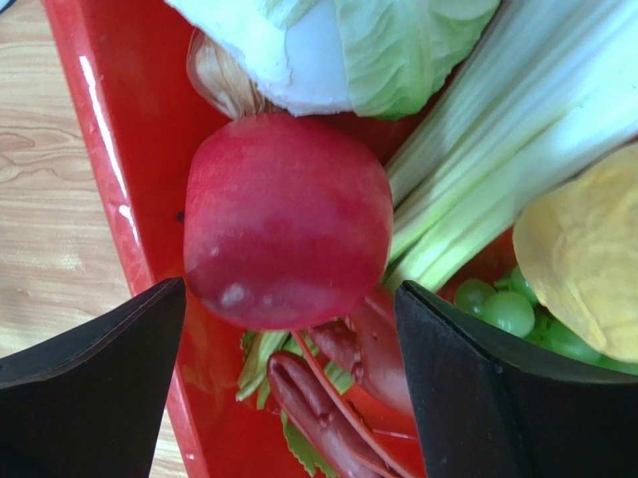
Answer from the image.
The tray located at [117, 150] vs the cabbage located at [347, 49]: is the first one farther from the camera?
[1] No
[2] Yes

[2] Yes

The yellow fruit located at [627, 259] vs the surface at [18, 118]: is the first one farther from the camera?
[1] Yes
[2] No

[2] No

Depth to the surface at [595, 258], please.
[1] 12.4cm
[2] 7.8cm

[1] 12.4cm

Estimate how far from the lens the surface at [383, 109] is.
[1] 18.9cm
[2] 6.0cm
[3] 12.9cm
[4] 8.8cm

[3] 12.9cm

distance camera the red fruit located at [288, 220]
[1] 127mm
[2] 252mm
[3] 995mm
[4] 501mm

[1] 127mm

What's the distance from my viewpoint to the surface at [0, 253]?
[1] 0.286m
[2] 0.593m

[1] 0.286m

